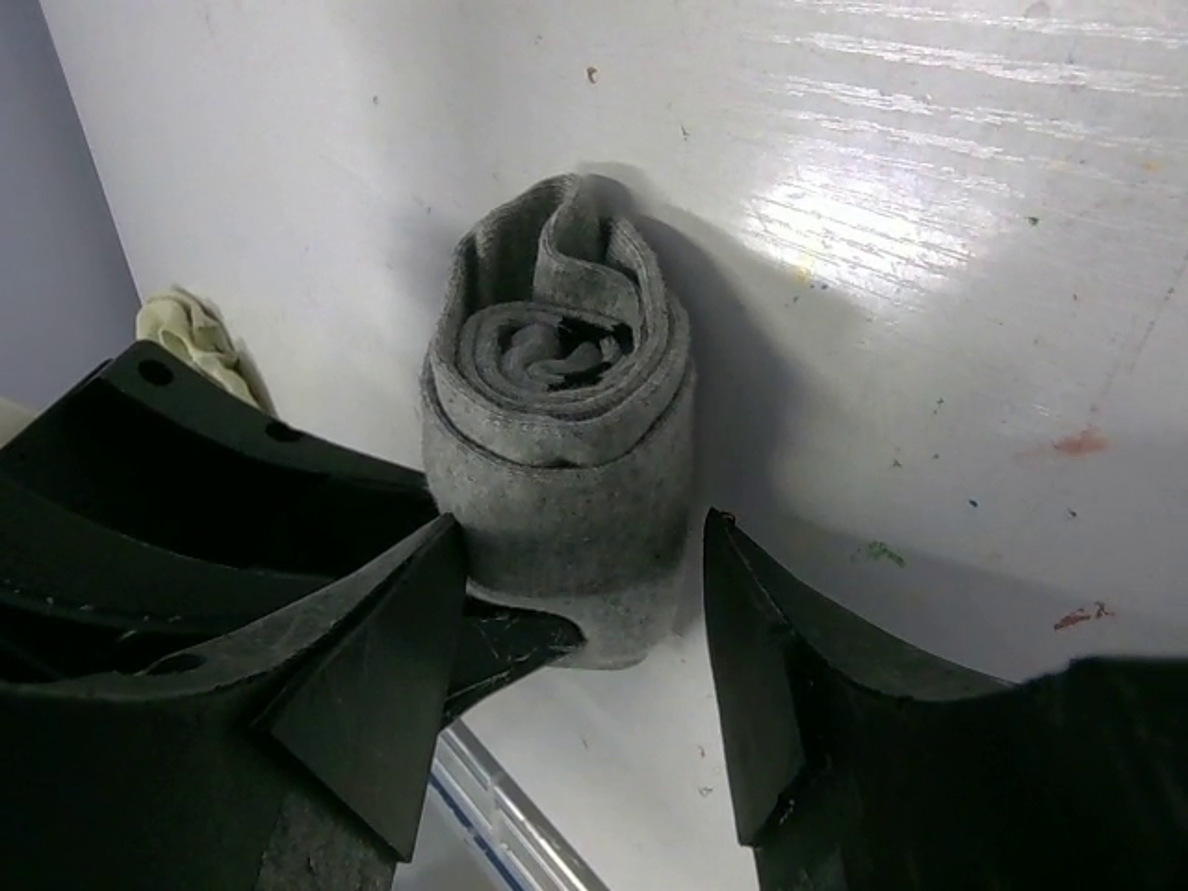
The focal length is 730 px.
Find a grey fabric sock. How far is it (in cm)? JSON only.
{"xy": [559, 366], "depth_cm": 13.5}
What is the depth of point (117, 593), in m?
0.14
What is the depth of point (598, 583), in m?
0.15
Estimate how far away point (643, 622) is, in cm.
16.0
